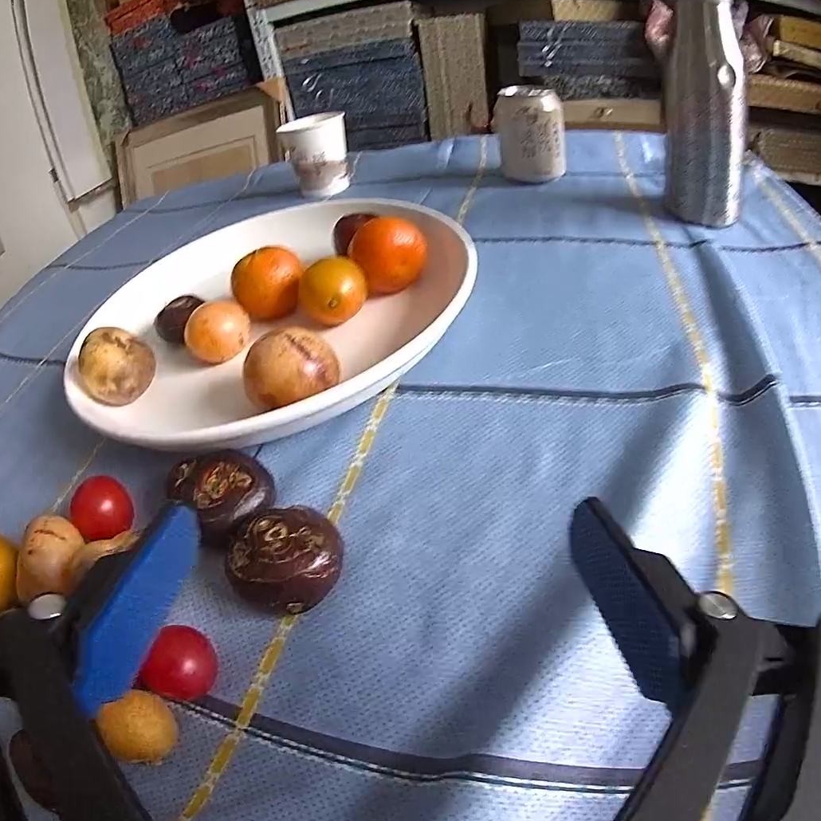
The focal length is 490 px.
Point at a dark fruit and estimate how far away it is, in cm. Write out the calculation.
Pixel: (171, 320)
Endpoints: (164, 341), (188, 294)
Size in pixels = sqrt((188 - 164)**2 + (341 - 294)**2) = 53 px
Physical size ~ 3.3 cm
Depth = focal length * physical size / size in pixels = 490 * 3.3 / 53 = 30.5 cm
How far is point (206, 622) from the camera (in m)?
0.157
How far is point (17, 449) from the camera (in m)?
0.260
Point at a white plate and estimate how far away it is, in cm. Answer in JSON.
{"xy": [193, 406], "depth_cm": 24.5}
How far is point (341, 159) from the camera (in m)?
0.494
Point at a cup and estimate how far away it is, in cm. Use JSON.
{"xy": [312, 143], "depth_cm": 46.8}
